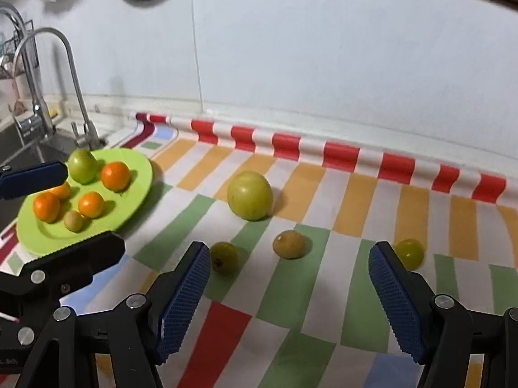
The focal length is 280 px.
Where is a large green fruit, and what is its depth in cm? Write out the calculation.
Pixel: (250, 195)
Edges: (250, 170), (250, 221)
Apparent span = 221 - 170 = 51 px
True span ≈ 5.2 cm
Depth = focal length · true span / apparent span = 280 · 5.2 / 51 = 28.5 cm
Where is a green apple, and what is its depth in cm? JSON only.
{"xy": [82, 166], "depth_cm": 31.1}
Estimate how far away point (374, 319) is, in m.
0.20
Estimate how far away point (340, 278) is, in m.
0.23
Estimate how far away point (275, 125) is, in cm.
38.5
